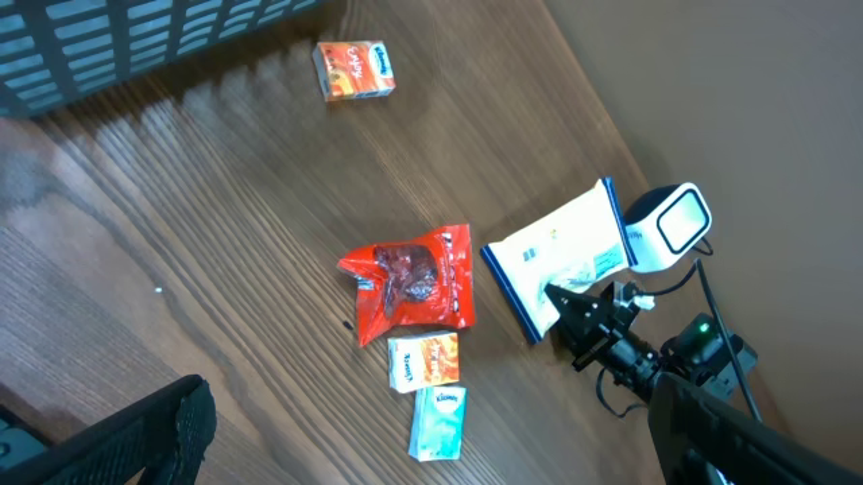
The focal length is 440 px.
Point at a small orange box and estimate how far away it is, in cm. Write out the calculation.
Location: (352, 62)
Edge pixels: (318, 72), (389, 66)
Size in pixels = sqrt((389 - 318)**2 + (72 - 66)**2) = 71 px
Real size ~ 7.4 cm
Depth = focal length * real size / size in pixels = 440 * 7.4 / 71 = 45.9 cm
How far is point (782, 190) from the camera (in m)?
0.61
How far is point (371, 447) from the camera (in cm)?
43.6
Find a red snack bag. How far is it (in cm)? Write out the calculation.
Location: (414, 274)
Edge pixels: (403, 242), (417, 323)
Size in pixels = sqrt((417 - 403)**2 + (323 - 242)**2) = 82 px
Real size ~ 8.4 cm
Depth = focal length * real size / size in pixels = 440 * 8.4 / 82 = 45.1 cm
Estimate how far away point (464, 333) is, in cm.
50.6
